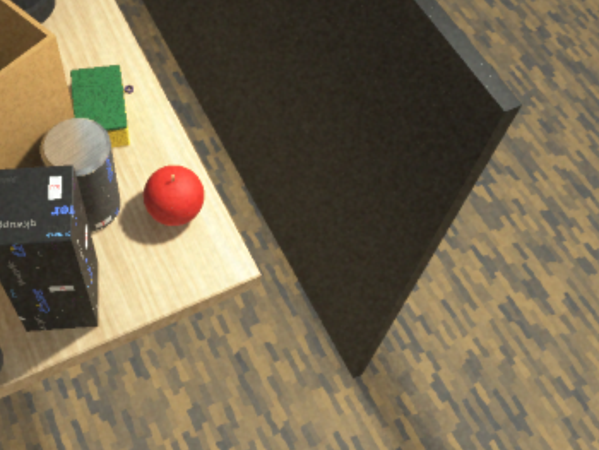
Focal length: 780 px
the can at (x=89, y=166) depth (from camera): 701 mm
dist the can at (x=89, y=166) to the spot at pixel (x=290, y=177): 661 mm
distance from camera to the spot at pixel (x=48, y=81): 678 mm
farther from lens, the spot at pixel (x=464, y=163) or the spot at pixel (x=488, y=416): the spot at pixel (x=488, y=416)
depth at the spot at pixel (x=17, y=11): 652 mm
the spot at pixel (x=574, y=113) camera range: 1797 mm
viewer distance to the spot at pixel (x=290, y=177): 1337 mm
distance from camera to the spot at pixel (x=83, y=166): 699 mm
